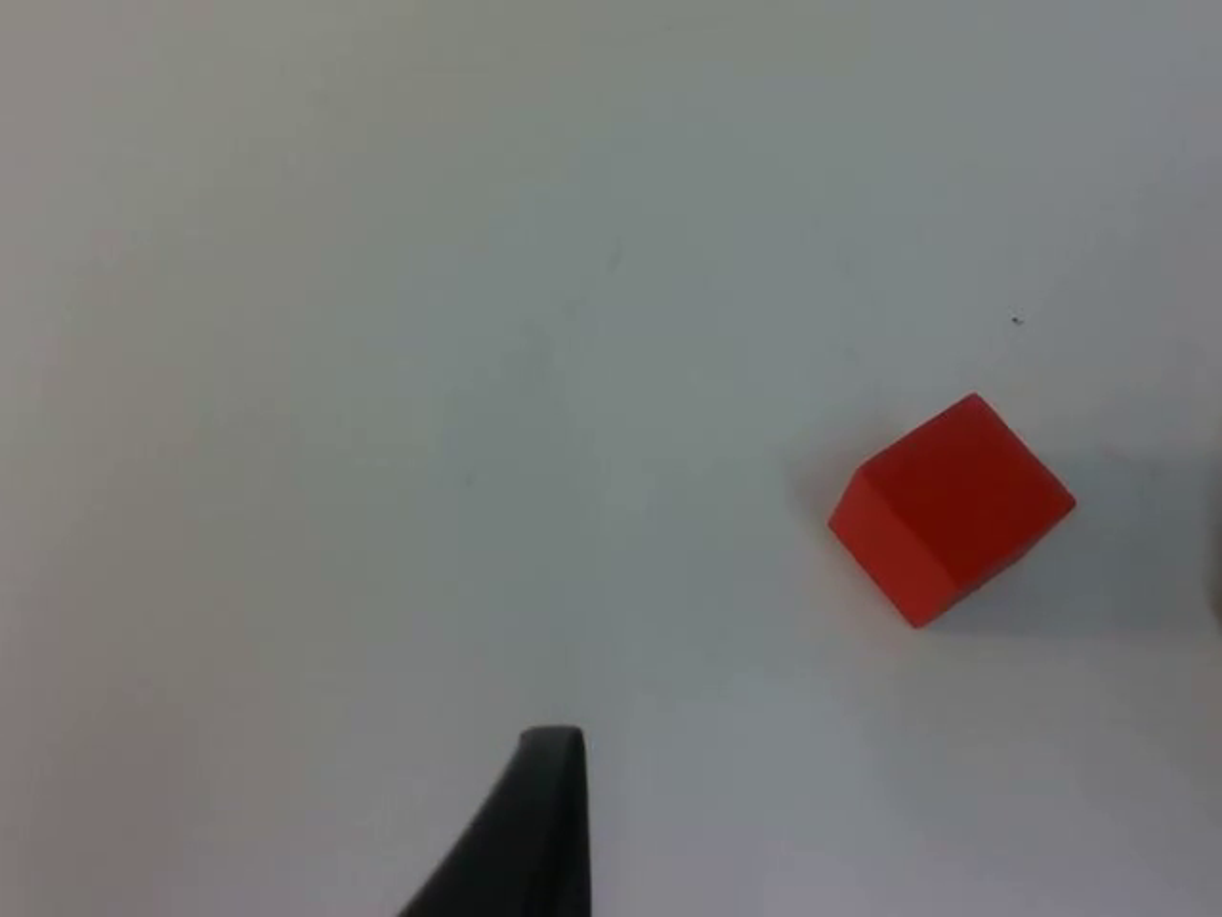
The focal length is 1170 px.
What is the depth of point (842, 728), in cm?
38.0
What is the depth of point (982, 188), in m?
0.48
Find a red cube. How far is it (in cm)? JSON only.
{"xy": [951, 507], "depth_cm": 36.0}
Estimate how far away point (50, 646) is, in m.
0.38
